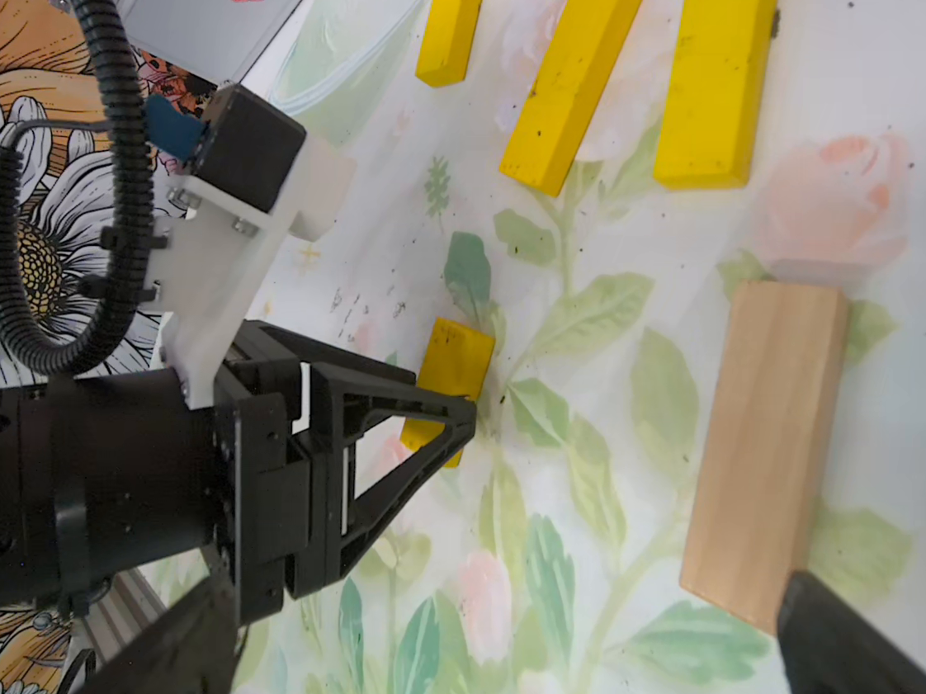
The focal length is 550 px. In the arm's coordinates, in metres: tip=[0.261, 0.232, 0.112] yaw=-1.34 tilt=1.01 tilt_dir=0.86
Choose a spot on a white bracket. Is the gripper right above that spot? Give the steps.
White bracket: pixel (234, 260)
Going straight down, the gripper lands at: (731, 539)
Offset right in the image ≈ -0.115 m
Offset up in the image ≈ 0.078 m
Image right, in the arm's axes = (cos(yaw), sin(yaw)) = (cos(-1.34), sin(-1.34)) = (0.229, -0.973)
Image up, in the arm's axes = (-sin(yaw), cos(yaw)) = (0.973, 0.229)
Move = offset right · image right + offset up · image up = -0.115 · (0.229, -0.973) + 0.078 · (0.973, 0.229) = (0.050, 0.130) m
New position = tip + move = (0.261, 0.232) + (0.050, 0.130) = (0.311, 0.362) m
Distance to move = √(0.050² + 0.130²) = 0.139 m
Lined up (within 0.02 m)? 0.139 ≥ 0.02, so no
